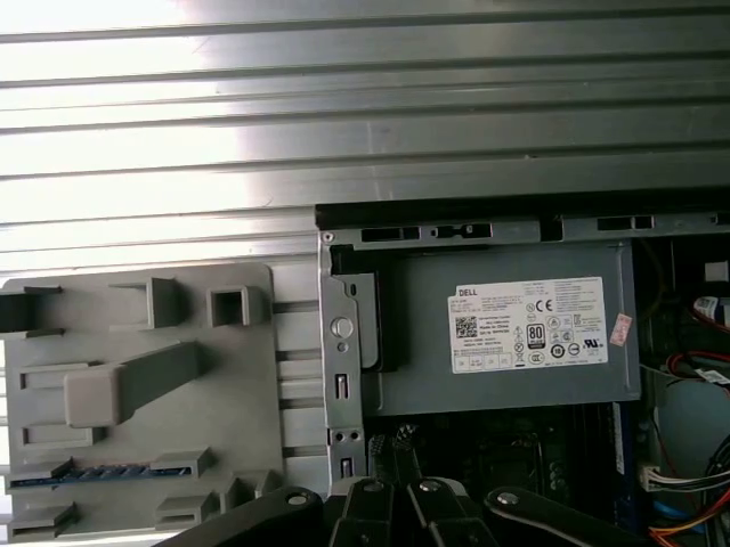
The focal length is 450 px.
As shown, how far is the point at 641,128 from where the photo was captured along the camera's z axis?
0.38 m

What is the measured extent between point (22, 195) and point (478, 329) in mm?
387

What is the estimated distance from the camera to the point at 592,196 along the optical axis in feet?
0.69

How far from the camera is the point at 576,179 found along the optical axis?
0.38m

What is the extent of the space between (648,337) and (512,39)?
0.903ft

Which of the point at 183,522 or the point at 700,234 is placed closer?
the point at 700,234

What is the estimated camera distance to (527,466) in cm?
35.3

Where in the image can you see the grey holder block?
[149,342]

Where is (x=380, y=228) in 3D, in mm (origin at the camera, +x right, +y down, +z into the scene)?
(8, -24, 209)

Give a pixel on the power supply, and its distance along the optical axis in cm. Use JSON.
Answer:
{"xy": [502, 342], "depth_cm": 21.9}

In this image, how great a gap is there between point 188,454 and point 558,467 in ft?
0.96

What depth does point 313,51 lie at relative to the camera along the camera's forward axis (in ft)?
1.25

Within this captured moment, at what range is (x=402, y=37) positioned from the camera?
0.38m

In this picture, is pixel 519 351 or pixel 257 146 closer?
pixel 519 351

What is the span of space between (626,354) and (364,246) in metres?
0.14

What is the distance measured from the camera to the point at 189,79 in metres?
0.38

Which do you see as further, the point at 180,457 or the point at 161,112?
the point at 161,112

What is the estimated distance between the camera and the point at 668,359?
34.0 centimetres

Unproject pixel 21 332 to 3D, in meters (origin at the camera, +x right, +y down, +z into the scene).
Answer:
(-0.250, 0.038, 0.326)
